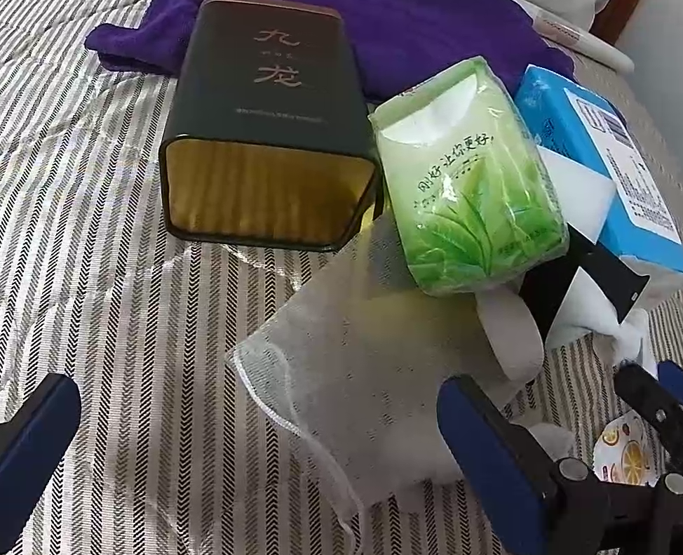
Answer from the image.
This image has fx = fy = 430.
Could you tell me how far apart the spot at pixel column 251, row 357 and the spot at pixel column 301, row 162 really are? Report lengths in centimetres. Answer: 7.2 centimetres.
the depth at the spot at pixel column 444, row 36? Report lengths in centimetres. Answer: 34.6 centimetres.
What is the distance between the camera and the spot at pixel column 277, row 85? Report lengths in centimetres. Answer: 15.3 centimetres.
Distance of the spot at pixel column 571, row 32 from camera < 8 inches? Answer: No.
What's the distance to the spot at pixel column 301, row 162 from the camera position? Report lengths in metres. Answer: 0.147 metres.
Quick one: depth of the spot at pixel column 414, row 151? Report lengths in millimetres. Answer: 148 millimetres.
